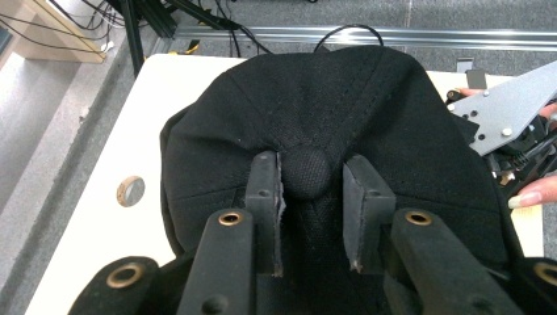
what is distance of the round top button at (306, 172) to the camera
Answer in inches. In camera coordinates, the round top button at (306, 172) has a depth of 3.6 in.
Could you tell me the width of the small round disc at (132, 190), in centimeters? Measured across, the small round disc at (132, 190) comes to 5.0 cm.
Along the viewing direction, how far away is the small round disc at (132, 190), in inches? The distance from the camera to the small round disc at (132, 190) is 17.1 in.
